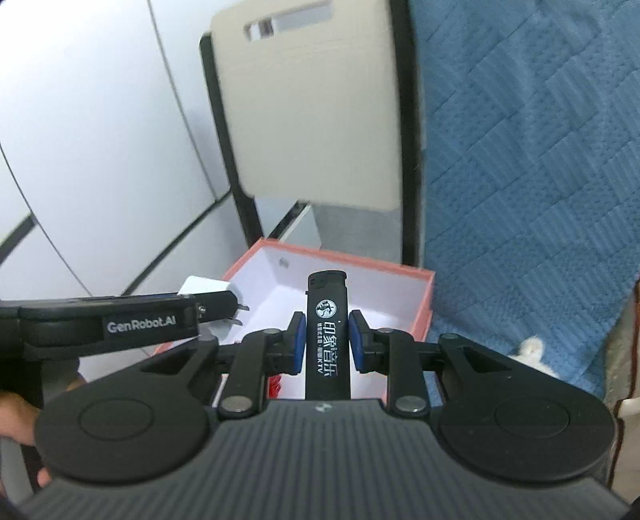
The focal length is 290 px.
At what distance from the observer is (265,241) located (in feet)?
1.716

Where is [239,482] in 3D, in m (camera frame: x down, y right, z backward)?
(0.038, -0.013, -0.035)

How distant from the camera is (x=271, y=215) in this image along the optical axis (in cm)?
86.9

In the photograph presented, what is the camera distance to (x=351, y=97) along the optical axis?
344mm

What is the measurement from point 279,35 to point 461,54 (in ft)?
0.807

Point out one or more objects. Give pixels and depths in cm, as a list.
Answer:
- black lighter (327, 336): 13.9 cm

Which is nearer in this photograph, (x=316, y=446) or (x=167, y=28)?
(x=316, y=446)

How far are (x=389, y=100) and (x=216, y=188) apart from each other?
467mm

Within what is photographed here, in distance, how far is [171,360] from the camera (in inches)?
2.90

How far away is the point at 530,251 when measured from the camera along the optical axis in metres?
0.316

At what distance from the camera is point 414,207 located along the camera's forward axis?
14.82 inches

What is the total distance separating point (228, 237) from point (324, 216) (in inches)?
21.25

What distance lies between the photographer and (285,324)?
1.670ft

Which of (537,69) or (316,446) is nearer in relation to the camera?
(316,446)

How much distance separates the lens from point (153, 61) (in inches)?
16.56

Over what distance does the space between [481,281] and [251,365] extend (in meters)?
0.382

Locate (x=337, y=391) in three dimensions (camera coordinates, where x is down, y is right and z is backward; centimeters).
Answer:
(6.5, 0.7, -12.1)

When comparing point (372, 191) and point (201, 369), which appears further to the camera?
point (372, 191)
